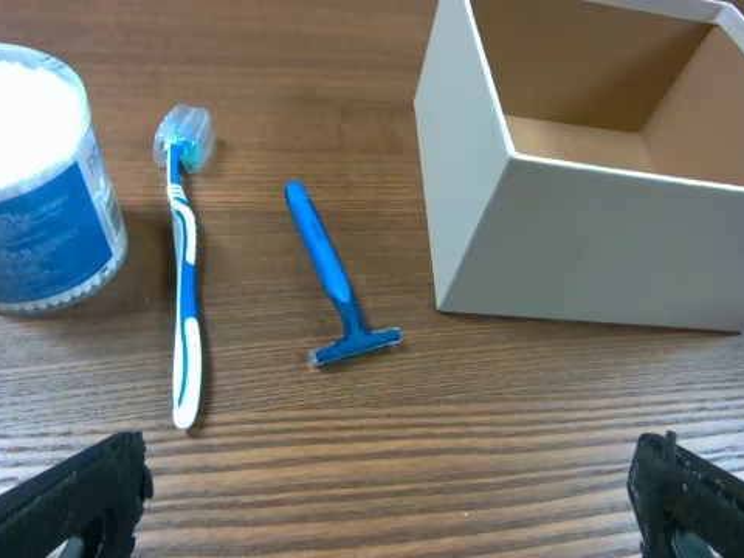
Prompt: Determine the lateral and vertical displacement of the end effector required to align it with the white-lidded blue jar seen at (6, 206) in the tool frame. (Unit: metres)
Response: Approximately 0.134 m to the left and 0.019 m up.

Prompt: Determine the lateral and vertical displacement of the end effector required to align it with the blue toothbrush seen at (185, 134) in the tool frame. (Unit: metres)
Response: Approximately 0.115 m to the left and 0.023 m up.

Prompt: Determine the lateral and vertical displacement of the end effector required to align it with the box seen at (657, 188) in the tool frame. (Unit: metres)
Response: Approximately 0.108 m to the right and 0.016 m up.

Prompt: Going 0.1 m along the direction the fingers point: short of the blue toothbrush seen at (185, 134) still?
Response: Yes

Prompt: Need depth of the white-lidded blue jar seen at (6, 206) from the camera. (Unit: metres)
Response: 0.173 m or so.

Prompt: how far ahead of the gripper tips is the box along its axis
(Unit: metres)
Response: 0.128 m ahead.

